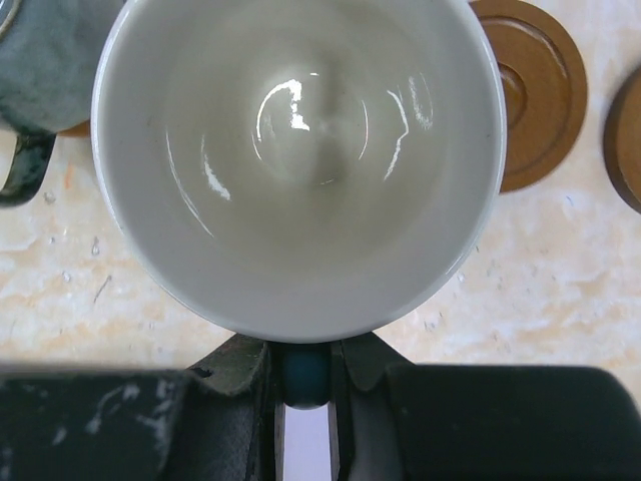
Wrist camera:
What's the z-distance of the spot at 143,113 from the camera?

9.5 centimetres

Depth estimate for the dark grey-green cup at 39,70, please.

14.8 centimetres

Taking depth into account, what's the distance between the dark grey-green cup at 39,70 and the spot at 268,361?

14.8 centimetres

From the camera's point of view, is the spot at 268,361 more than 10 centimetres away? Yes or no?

no

